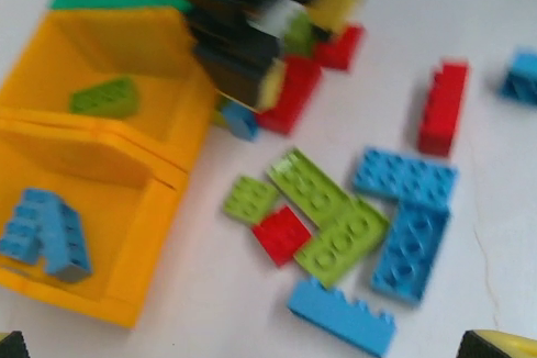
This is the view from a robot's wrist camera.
[request] If I tell you to grab whichever is farther right in the image, which do you take, the red lego at (281,233) or the long blue studded plastic brick at (387,175)?
[reply] the long blue studded plastic brick
[request] If this image were rotated a full 360 degrees, on which side of the red lego at (281,233) would the long blue studded plastic brick at (387,175) be, left or right?
[reply] right
[request] Scanning upward from the bottom edge of the image, which of the red lego at (281,233) or the long blue studded plastic brick at (387,175) do you hit first?
[reply] the red lego
